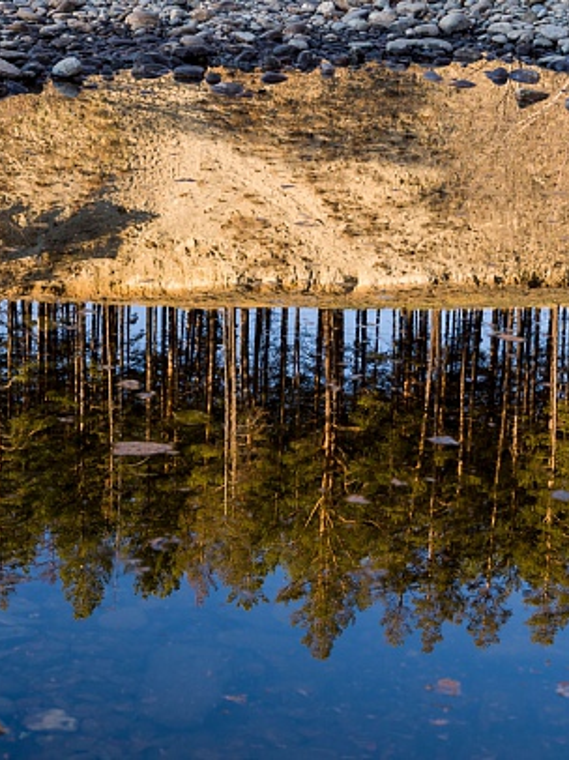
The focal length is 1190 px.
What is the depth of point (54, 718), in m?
3.633
